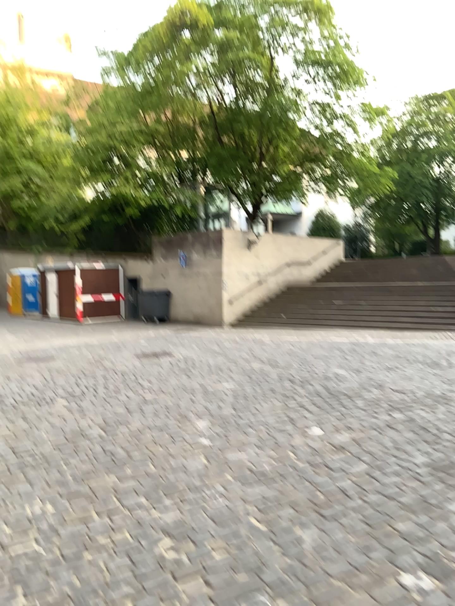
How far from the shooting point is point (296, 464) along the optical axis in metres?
3.80

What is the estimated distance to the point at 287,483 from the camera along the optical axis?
3.47 metres

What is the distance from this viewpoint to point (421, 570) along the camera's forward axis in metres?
2.42

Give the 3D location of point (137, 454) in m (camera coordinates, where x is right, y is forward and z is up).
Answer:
(-0.74, 4.13, -1.25)

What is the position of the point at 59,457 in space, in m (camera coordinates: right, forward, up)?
(-1.39, 4.16, -1.28)

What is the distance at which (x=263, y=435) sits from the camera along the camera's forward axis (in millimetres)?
4492

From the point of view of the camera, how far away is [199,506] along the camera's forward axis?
3146 millimetres

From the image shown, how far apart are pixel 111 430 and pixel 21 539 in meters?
1.95

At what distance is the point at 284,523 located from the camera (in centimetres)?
292

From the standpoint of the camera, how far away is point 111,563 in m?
2.57

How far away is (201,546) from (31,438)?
2611 mm

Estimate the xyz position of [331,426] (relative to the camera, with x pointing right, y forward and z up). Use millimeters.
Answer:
(960, 4707, -1161)

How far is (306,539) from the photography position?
8.98 ft

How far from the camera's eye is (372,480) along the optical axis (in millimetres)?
3453
